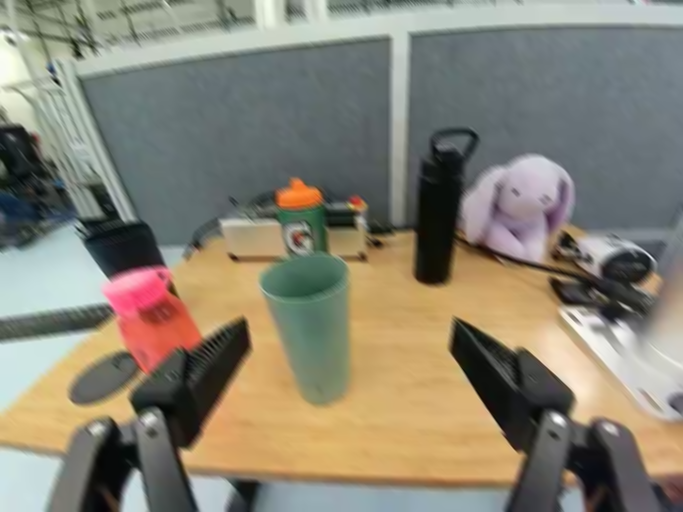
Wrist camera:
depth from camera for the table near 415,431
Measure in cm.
That's 26.8 cm.

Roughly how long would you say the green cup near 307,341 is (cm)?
17.3 cm.

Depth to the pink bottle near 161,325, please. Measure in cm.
The camera is 26.3 cm from the pink bottle near 161,325.

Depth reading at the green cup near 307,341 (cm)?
It's roughly 24.0 cm from the lens.

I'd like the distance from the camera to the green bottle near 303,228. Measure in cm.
Roughly 38.6 cm.

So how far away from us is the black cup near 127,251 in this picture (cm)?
About 37.9 cm from the camera.

